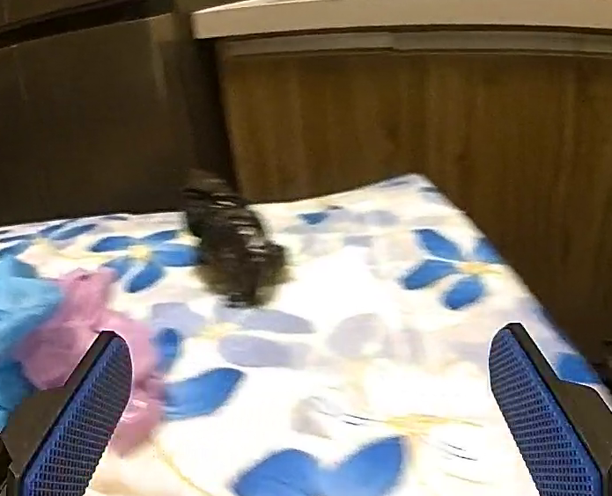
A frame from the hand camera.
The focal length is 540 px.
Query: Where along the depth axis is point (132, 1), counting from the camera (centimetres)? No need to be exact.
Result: ~77 centimetres.
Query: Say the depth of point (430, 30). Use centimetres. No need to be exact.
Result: ~75 centimetres.
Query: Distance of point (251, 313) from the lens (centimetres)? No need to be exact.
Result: ~33 centimetres.
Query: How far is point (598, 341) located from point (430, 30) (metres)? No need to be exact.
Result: ~0.64 metres.
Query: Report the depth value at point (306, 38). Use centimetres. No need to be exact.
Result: ~82 centimetres.
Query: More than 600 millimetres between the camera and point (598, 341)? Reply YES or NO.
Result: YES.
